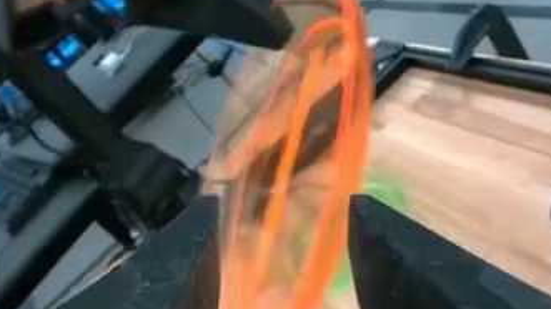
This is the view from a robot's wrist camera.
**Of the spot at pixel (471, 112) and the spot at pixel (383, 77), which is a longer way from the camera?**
spot at pixel (383, 77)

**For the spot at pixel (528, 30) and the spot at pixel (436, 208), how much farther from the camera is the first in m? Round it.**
1.61

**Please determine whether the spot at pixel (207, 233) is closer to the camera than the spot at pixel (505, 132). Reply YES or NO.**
YES.

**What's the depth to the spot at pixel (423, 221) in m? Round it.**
0.53

